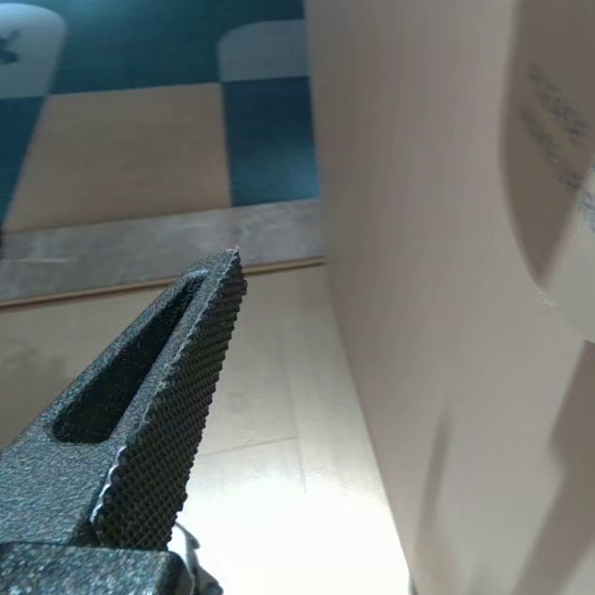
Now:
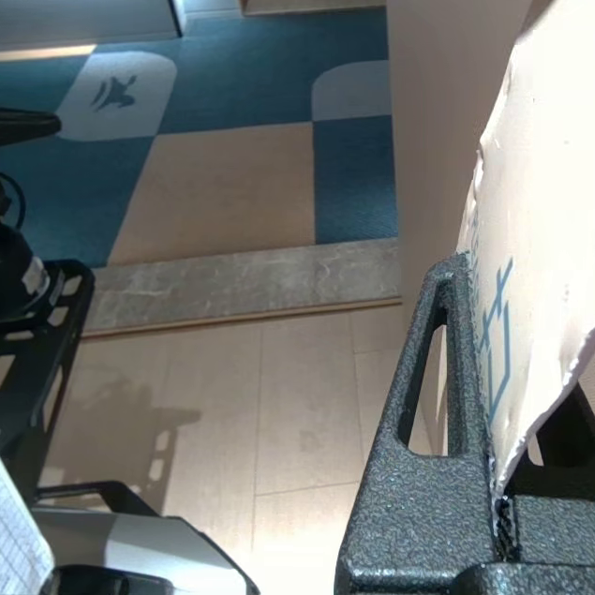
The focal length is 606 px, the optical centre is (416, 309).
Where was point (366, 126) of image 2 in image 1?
[278, 86]
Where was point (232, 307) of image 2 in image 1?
[147, 273]
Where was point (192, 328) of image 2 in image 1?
[104, 296]
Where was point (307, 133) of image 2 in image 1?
[216, 94]
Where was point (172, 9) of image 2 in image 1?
out of view
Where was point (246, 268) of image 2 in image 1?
[159, 232]
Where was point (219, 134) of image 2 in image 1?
[119, 94]
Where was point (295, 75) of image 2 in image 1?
[199, 33]
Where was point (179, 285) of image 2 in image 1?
[86, 252]
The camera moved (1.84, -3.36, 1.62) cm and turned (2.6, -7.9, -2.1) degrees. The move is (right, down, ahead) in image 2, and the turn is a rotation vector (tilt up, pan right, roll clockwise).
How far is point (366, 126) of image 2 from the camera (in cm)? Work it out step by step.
In image 1: (278, 86)
Lens distortion: small
With the camera's turn undone = (278, 86) rotated by (-2.6, 7.9, 2.1) degrees = (373, 118)
Shift in y = 118 - 126 = -8 px, too small to triangulate
Depth ≈ 205.9 cm
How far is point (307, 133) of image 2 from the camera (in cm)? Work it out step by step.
In image 1: (216, 94)
Lens distortion: small
With the camera's turn undone = (216, 94) rotated by (-2.6, 7.9, 2.1) degrees = (314, 126)
Shift in x = 314 - 307 = 7 px, too small to triangulate
Depth ≈ 203.2 cm
